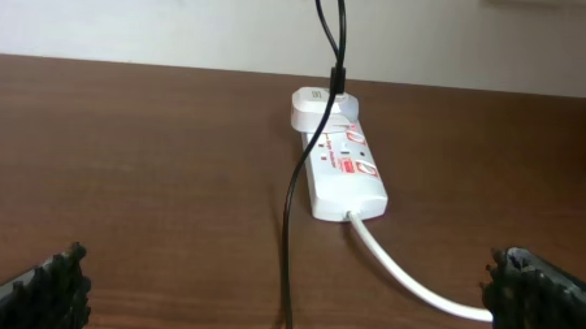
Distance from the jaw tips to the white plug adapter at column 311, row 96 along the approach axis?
33.4 centimetres more.
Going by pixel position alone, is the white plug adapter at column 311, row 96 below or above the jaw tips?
The white plug adapter at column 311, row 96 appears above the jaw tips in the picture.
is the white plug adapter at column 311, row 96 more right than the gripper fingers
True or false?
true
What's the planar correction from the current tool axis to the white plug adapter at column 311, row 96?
Move 2.1 centimetres to the right and 8.3 centimetres down.
